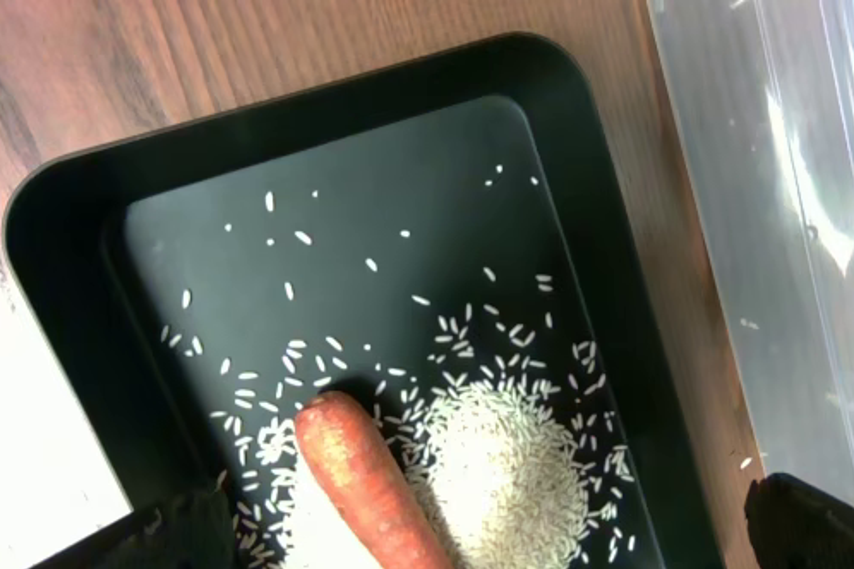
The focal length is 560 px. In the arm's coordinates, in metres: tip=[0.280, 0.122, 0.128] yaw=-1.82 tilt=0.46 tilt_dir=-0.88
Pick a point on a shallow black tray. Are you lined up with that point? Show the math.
Shallow black tray: pixel (391, 139)
Going straight down, the gripper lands at: (390, 363)
Error right in the picture ≈ 0.001 m
Error up in the picture ≈ 0.088 m
Picture right, in the arm's axes = (cos(yaw), sin(yaw)) = (cos(-1.82), sin(-1.82)) = (-0.247, -0.969)
Picture up, in the arm's axes = (-sin(yaw), cos(yaw)) = (0.969, -0.247)
Move = error right × picture right + error up × picture up = 0.001 × (-0.247, -0.969) + 0.088 × (0.969, -0.247) = (0.085, -0.023) m
Goal = tip + move = (0.280, 0.122) + (0.085, -0.023) = (0.365, 0.099) m
Length of the move = √(0.085² + (-0.023)²) = 0.088 m
Lined up (within 0.02 m)? 0.088 ≥ 0.02, so no
